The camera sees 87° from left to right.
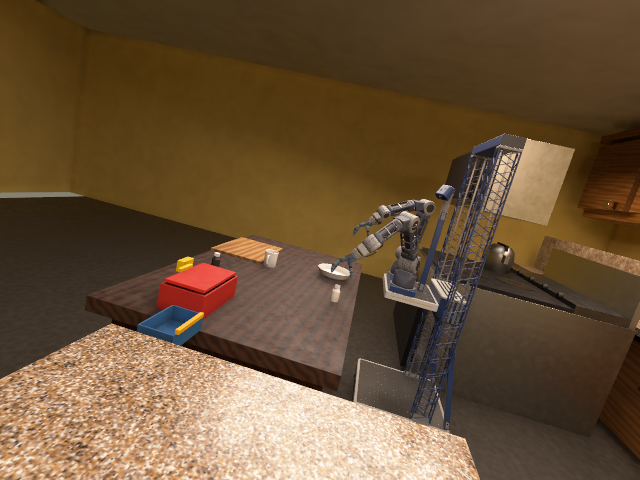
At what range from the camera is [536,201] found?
94.85 inches

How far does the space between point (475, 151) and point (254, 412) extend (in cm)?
216.8

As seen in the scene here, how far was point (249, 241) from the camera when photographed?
100.26 inches

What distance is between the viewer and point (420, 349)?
2.856 m

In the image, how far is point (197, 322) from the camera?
1138 millimetres

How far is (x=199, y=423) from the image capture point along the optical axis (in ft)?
2.354

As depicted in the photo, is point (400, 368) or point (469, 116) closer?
point (400, 368)

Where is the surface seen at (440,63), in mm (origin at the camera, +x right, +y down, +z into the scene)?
(1453, -2128, 4075)

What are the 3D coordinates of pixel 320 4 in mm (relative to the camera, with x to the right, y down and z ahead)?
(5, -2349, 3372)

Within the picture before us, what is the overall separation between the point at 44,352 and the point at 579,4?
4.429 metres

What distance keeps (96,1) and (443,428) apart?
663.4cm

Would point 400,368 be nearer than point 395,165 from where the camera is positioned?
Yes

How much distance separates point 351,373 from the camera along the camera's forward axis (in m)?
2.822

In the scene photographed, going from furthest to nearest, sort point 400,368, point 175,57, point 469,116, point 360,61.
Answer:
point 175,57 → point 469,116 → point 360,61 → point 400,368

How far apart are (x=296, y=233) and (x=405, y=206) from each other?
4171 millimetres

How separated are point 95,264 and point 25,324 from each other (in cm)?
140.1

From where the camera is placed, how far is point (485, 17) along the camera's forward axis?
291.0 cm

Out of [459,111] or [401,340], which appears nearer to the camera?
[401,340]

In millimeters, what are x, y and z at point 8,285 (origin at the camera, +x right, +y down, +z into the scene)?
(-2659, 388, 2886)

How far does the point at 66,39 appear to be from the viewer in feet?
19.923

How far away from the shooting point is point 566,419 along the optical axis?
274.2 centimetres

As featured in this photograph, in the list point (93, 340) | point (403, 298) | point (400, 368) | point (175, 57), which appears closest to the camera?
point (93, 340)

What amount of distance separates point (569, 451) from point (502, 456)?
2.185ft
